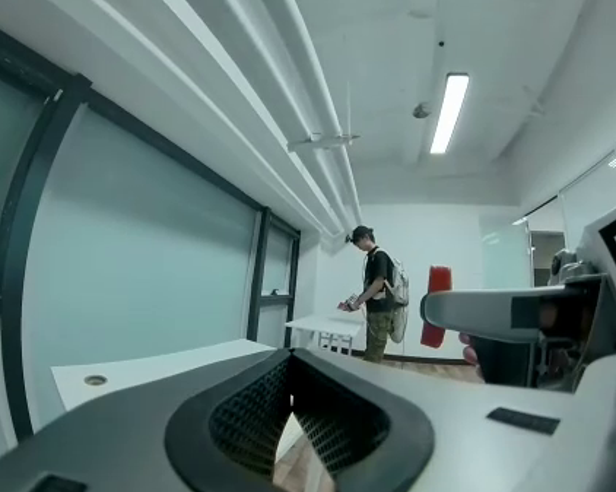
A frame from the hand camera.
<question>the point at (222, 276) vs the point at (273, 304), which is further away</question>
<answer>the point at (273, 304)</answer>
<question>the point at (275, 333) vs the point at (426, 189), which is further away</question>
<answer>the point at (426, 189)</answer>
<question>the point at (311, 326) vs the point at (489, 307), which is further away</question>
<answer>the point at (311, 326)</answer>
<question>Give me the range from the camera to the point at (302, 187). No need to be exact.</question>
<answer>around 2.0 metres</answer>
